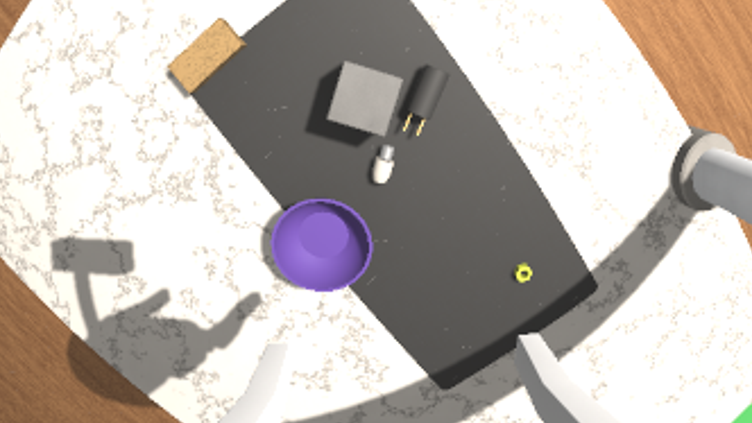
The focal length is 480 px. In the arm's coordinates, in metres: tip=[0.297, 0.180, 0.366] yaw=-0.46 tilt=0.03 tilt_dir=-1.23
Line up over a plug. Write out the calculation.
Plug: pixel (383, 163)
Where the gripper would land: (376, 162)
Offset right in the image ≈ 0.007 m
Offset up in the image ≈ 0.000 m
Image right, in the arm's axes = (cos(yaw), sin(yaw)) = (cos(-0.46), sin(-0.46)) = (0.896, -0.444)
Image up, in the arm's axes = (-sin(yaw), cos(yaw)) = (0.444, 0.896)
Move = offset right * image right + offset up * image up = 0.007 * (0.896, -0.444) + 0.000 * (0.444, 0.896) = (0.006, -0.003) m
Goal = tip + move = (0.297, 0.180) + (0.006, -0.003) = (0.303, 0.177) m
Length of the move = sqrt(0.006^2 + (-0.003)^2) = 0.007 m
Lined up before moving (within 0.02 m)? 0.007 < 0.02, so yes
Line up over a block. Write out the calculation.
Block: pixel (365, 98)
Where the gripper would land: (376, 162)
Offset right in the image ≈ -0.009 m
Offset up in the image ≈ 0.063 m
Image right, in the arm's axes = (cos(yaw), sin(yaw)) = (cos(-0.46), sin(-0.46)) = (0.896, -0.444)
Image up, in the arm's axes = (-sin(yaw), cos(yaw)) = (0.444, 0.896)
Move = offset right * image right + offset up * image up = -0.009 * (0.896, -0.444) + 0.063 * (0.444, 0.896) = (0.020, 0.060) m
Goal = tip + move = (0.297, 0.180) + (0.020, 0.060) = (0.317, 0.240) m
Length of the move = sqrt(0.020^2 + 0.060^2) = 0.063 m
Lined up before moving (within 0.02 m)? 0.063 >= 0.02, so no
